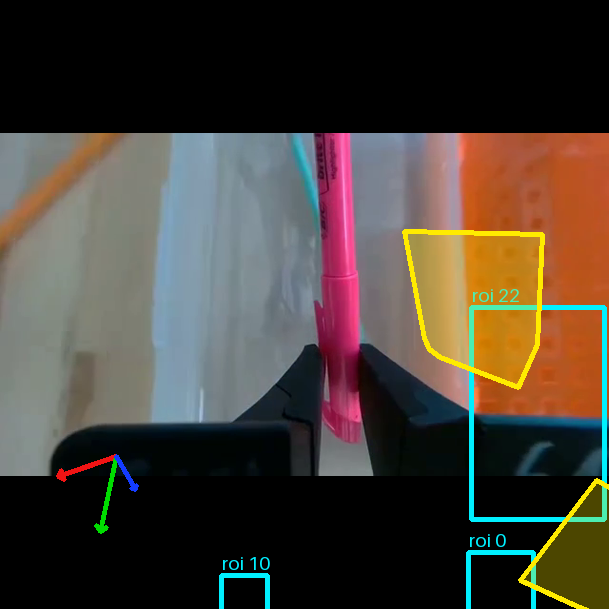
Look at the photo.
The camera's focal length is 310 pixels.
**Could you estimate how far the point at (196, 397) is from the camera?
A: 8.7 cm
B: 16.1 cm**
B: 16.1 cm

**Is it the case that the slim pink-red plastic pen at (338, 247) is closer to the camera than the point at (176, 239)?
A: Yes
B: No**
A: Yes

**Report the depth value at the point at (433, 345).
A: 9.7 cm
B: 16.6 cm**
B: 16.6 cm

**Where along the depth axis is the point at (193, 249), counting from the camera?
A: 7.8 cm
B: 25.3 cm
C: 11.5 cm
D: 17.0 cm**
D: 17.0 cm

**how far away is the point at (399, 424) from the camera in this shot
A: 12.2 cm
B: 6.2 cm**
B: 6.2 cm

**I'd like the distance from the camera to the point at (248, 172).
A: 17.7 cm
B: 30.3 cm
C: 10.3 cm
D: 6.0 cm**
A: 17.7 cm

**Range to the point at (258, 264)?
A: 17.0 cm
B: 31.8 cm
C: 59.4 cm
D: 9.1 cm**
A: 17.0 cm

